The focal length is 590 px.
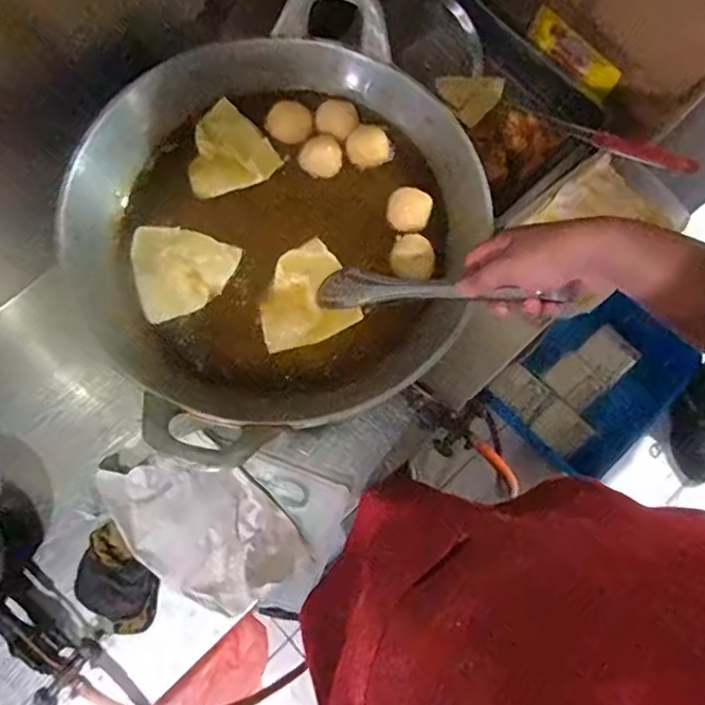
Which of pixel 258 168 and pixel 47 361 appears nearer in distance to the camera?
pixel 258 168

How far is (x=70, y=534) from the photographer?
2.683 ft

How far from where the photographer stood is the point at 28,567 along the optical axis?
77.3 centimetres

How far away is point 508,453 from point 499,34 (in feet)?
3.042

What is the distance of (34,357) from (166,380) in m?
0.380

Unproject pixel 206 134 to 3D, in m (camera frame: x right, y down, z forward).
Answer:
(-0.176, -0.264, 0.715)

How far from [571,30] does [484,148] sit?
226mm

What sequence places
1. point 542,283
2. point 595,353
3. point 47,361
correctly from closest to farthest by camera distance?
1. point 542,283
2. point 47,361
3. point 595,353

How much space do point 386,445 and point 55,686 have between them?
50.6 centimetres

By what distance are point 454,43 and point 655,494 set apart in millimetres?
1195

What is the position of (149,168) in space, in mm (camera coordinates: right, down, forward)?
(-240, -218, 700)

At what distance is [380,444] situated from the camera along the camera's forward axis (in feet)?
2.705

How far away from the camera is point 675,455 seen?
4.961 ft

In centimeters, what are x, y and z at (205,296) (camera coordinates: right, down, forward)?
(-16.5, -6.2, 66.3)

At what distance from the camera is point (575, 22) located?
88.6cm

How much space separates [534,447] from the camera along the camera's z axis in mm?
1448

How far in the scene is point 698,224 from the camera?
1842 mm

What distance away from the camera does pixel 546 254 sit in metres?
0.493

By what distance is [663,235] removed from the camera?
0.457m

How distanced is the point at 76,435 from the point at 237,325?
35.6cm

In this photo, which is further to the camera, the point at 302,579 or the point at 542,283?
the point at 302,579

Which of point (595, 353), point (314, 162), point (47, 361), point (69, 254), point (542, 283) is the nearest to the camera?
point (542, 283)

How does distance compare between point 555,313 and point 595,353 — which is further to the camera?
point 595,353
